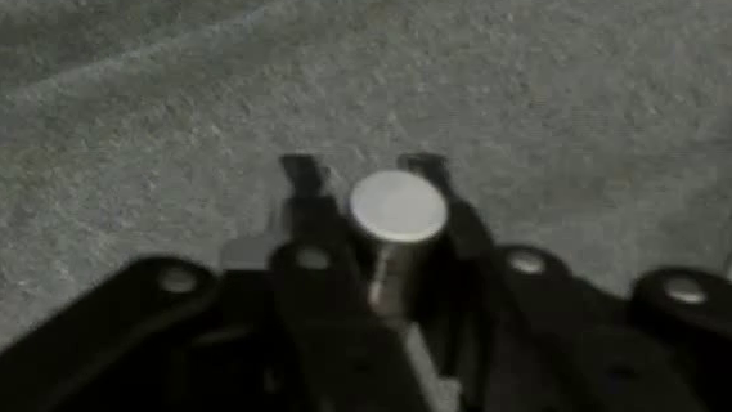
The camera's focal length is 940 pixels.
How far back from the lens is the marker at column 396, row 234? No need to be exact. Reply in plain English. Answer: From where the picture was taken, the marker at column 396, row 234 is about 6 inches away.
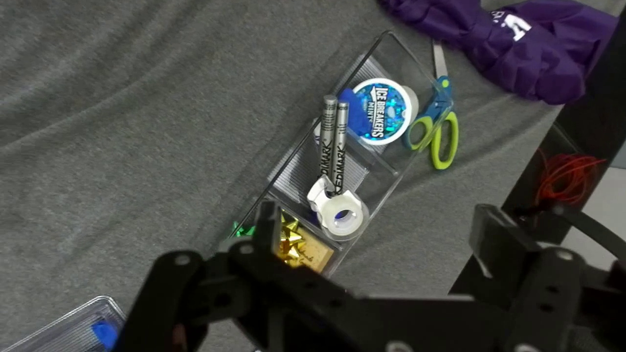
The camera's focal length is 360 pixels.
How far back from the lens is the white tape roll at column 343, row 215? No need to be exact. Reply in plain English. Answer: From where the picture was taken, the white tape roll at column 343, row 215 is about 17 inches away.
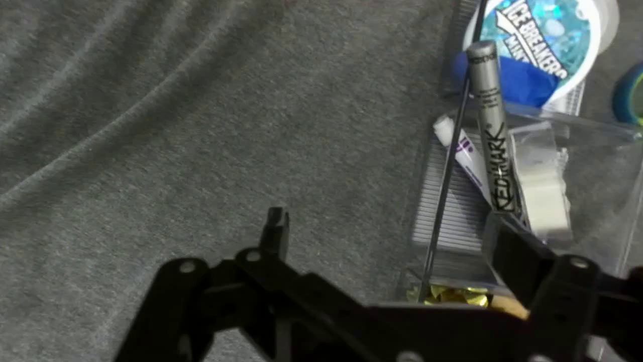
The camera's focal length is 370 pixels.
How far back from the lens is the mint tub at column 542, row 35? No need to be exact. Reply in plain English. Answer: From where the picture was taken, the mint tub at column 542, row 35 is about 9 inches away.
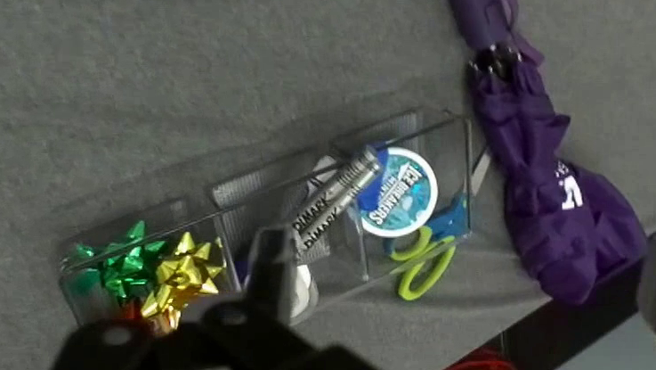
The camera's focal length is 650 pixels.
How far back from the lens is the surface at column 597, row 283? No need to be exact. Reply in plain English. Answer: From where the picture was taken, the surface at column 597, row 283 is about 33 inches away.
